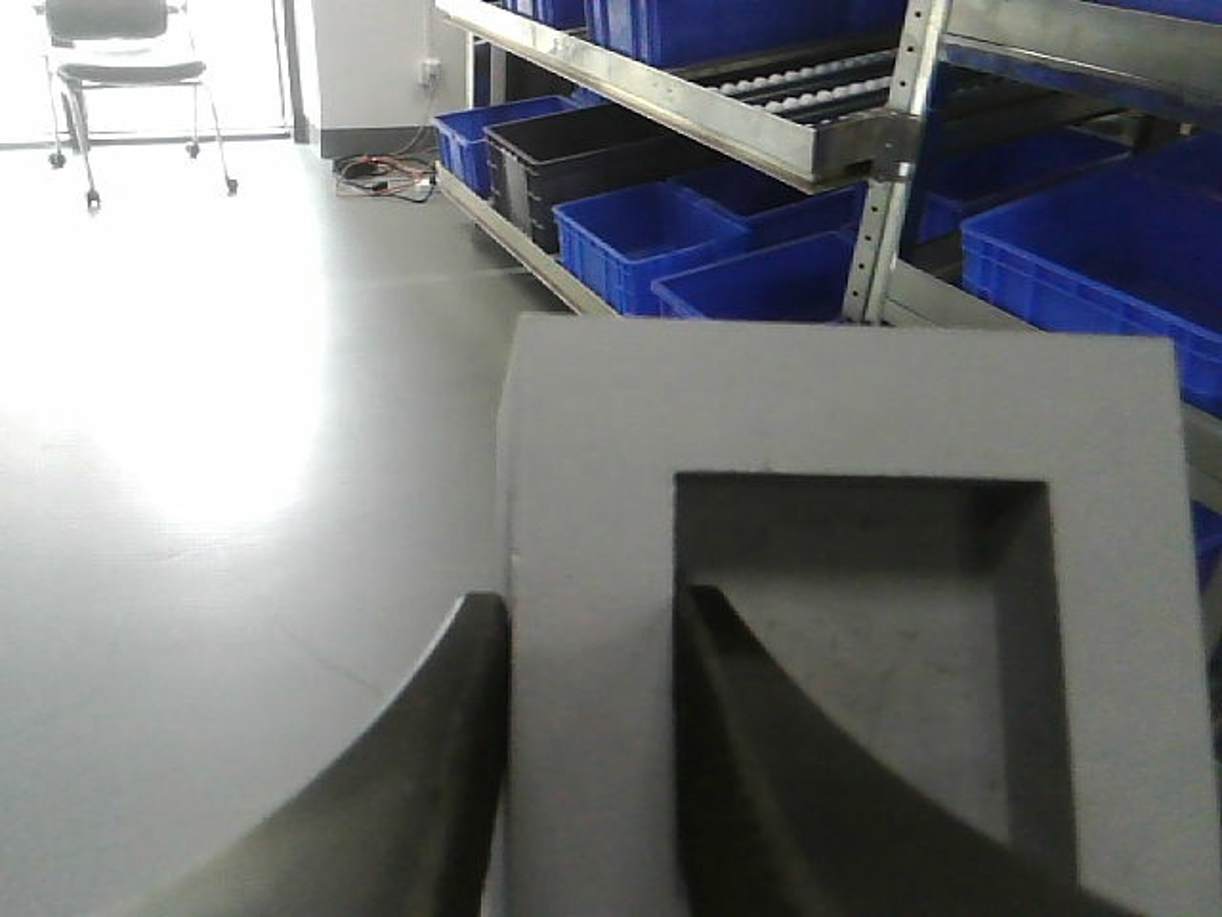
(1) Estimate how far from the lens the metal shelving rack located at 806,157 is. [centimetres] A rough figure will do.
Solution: 149 centimetres
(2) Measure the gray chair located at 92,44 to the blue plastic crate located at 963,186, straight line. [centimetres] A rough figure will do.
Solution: 308 centimetres
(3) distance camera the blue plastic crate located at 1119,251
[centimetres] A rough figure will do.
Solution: 150 centimetres
